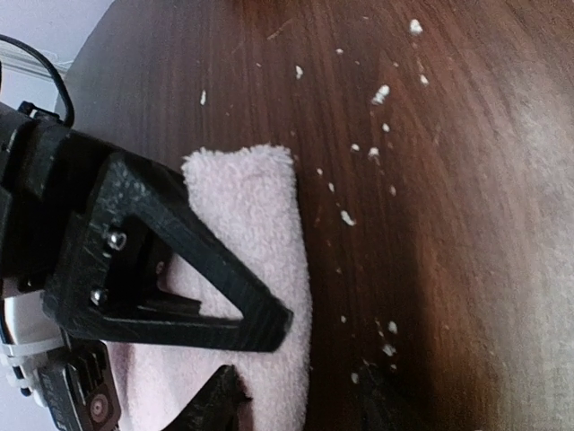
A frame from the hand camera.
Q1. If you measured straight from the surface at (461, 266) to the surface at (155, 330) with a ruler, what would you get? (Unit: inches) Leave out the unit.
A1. 3.8

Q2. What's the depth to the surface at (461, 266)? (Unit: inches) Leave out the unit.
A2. 3.2

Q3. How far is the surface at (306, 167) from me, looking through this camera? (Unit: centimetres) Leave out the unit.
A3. 11.4

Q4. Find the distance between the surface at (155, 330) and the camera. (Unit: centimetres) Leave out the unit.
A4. 8.6

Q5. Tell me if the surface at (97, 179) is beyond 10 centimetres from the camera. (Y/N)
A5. N

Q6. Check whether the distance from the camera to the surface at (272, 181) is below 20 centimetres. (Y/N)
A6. Y

